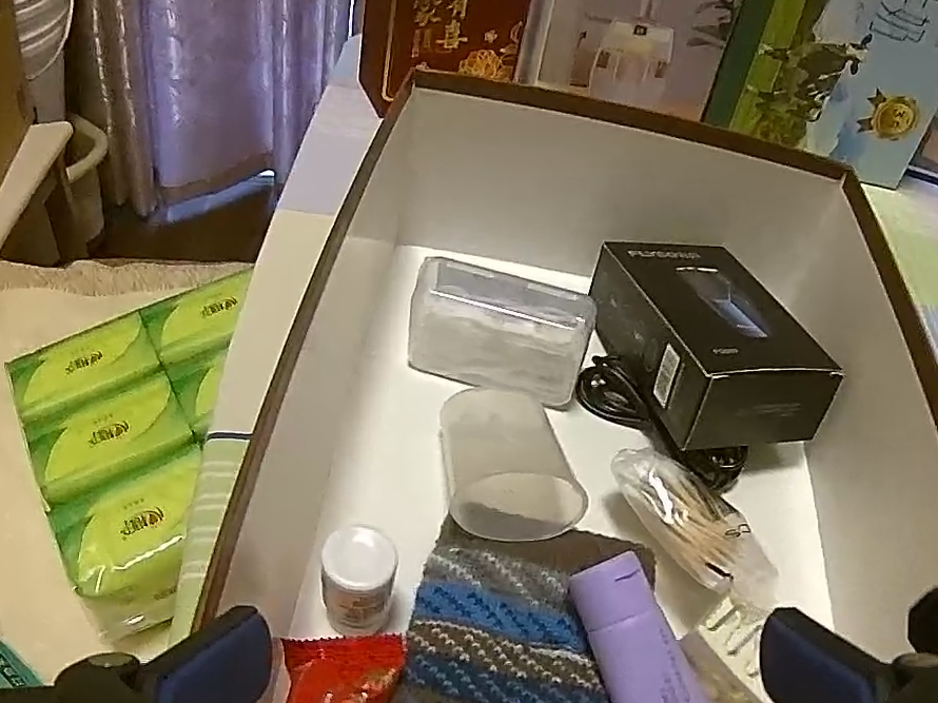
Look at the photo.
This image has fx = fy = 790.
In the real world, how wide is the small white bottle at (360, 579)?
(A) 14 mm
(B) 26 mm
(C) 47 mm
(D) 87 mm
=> B
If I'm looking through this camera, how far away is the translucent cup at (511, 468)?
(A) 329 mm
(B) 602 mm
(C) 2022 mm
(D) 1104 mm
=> A
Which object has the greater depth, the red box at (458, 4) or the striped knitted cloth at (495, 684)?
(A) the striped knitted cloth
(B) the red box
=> B
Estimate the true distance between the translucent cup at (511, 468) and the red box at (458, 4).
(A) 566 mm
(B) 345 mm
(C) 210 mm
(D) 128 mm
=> B
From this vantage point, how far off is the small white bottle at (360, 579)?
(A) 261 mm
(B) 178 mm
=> A
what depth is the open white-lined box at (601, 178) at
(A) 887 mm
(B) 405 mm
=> B
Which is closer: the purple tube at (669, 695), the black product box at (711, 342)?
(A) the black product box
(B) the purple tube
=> B
